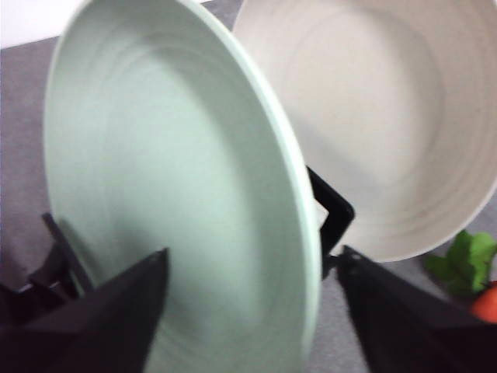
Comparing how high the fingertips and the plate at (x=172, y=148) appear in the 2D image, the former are lower.
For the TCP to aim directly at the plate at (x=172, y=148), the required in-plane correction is 0.042 m to the left and 0.027 m up.
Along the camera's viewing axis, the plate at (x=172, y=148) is 0.179 m out.
